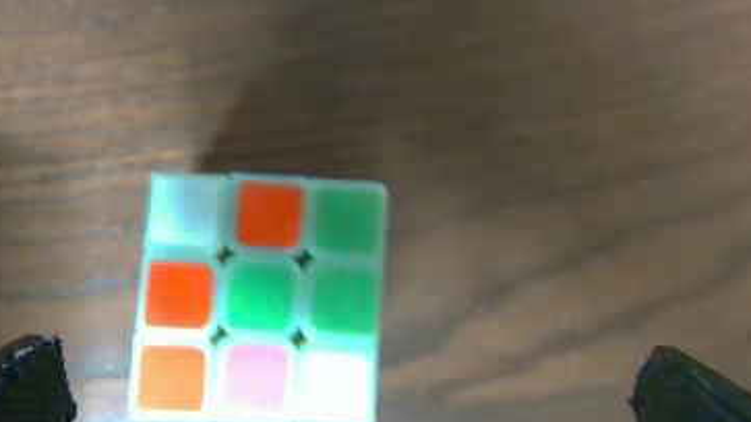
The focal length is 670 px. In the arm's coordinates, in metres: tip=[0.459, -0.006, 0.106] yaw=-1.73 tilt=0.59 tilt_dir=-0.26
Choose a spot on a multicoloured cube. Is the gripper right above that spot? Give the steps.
Multicoloured cube: pixel (263, 245)
Going straight down, the gripper lands at: (325, 345)
Gap right in the image ≈ -0.014 m
Gap up in the image ≈ 0.022 m
Image right, in the arm's axes = (cos(yaw), sin(yaw)) = (cos(-1.73), sin(-1.73)) = (-0.159, -0.987)
Image up, in the arm's axes = (-sin(yaw), cos(yaw)) = (0.987, -0.159)
Move = gap right · image right + gap up · image up = -0.014 · (-0.159, -0.987) + 0.022 · (0.987, -0.159) = (0.024, 0.010) m
New position = tip + move = (0.459, -0.006) + (0.024, 0.010) = (0.483, 0.004) m
Distance to move = √(0.024² + 0.010²) = 0.026 m
Lined up (within 0.02 m)? 0.026 ≥ 0.02, so no
